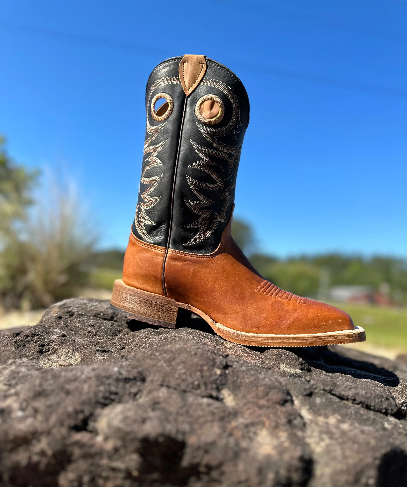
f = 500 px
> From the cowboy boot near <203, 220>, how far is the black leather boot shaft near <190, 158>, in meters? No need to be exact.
0.07
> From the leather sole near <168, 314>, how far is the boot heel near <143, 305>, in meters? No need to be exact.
0.03
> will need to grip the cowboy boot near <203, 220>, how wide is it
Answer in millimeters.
129
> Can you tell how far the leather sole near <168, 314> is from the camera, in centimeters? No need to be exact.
58
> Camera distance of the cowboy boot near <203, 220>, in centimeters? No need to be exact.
58
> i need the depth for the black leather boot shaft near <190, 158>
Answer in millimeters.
569
